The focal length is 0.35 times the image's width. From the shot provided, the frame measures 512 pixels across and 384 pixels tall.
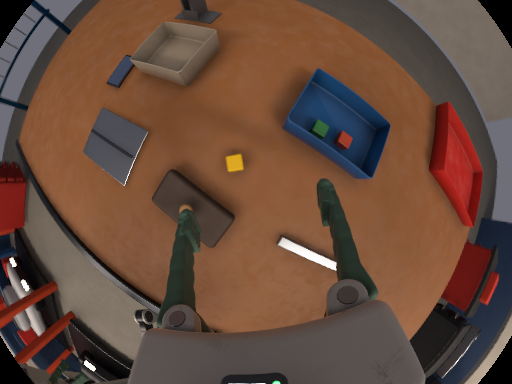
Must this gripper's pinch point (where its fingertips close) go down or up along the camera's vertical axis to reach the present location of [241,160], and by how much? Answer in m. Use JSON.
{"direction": "up", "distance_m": 0.066}

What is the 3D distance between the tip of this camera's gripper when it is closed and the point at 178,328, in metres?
0.132

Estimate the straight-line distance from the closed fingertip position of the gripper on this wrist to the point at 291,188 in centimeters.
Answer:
14.4

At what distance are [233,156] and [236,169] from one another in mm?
21

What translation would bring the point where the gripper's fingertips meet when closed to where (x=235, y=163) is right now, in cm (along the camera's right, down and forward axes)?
(-3.2, -6.1, 10.0)

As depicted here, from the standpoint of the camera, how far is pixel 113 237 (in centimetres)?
29.3

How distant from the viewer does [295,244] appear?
297mm

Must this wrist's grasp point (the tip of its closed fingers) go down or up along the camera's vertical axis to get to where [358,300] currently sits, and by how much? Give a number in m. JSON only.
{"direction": "down", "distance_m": 0.027}

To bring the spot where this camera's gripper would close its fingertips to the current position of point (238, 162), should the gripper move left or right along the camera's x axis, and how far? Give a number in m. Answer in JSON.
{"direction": "left", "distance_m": 0.027}

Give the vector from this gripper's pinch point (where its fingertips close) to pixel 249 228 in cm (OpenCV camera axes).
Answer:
(-1.1, 4.8, 12.8)

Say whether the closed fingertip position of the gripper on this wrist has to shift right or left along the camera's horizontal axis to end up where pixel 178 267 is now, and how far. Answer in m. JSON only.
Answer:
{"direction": "left", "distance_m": 0.050}

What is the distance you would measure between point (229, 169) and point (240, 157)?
26 mm

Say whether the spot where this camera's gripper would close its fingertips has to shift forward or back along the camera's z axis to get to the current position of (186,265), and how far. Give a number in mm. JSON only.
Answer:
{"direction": "back", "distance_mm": 68}

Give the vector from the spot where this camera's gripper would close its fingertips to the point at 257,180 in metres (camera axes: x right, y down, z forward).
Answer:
(0.003, -0.035, 0.125)

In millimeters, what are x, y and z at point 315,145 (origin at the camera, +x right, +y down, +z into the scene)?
(100, -78, 278)

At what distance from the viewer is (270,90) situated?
0.293 m

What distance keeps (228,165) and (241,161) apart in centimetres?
2.2

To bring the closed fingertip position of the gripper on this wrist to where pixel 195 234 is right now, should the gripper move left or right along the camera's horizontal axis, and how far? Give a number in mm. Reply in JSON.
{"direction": "left", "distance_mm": 55}

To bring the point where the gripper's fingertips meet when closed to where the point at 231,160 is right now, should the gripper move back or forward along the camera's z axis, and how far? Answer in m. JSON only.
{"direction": "forward", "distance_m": 0.099}

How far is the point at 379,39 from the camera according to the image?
1126mm
